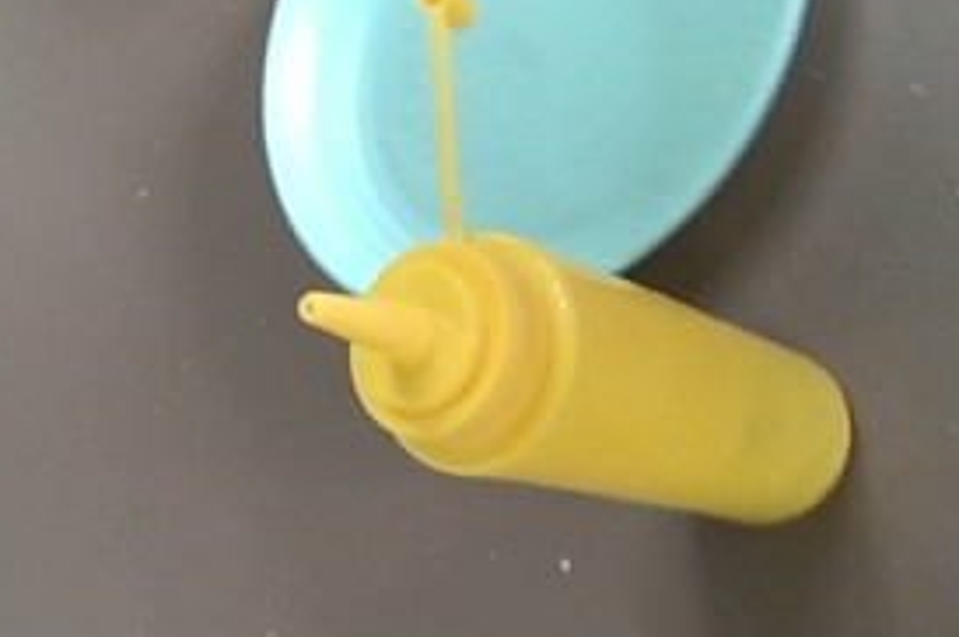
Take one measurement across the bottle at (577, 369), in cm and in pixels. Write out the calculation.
True span ≈ 4.4 cm
Edges: (558, 484), (594, 270)
Span in pixels = √((594 - 558)² + (484 - 270)²) = 217 px
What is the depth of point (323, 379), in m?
0.477
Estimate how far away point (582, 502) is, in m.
0.397
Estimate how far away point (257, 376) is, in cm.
49.9
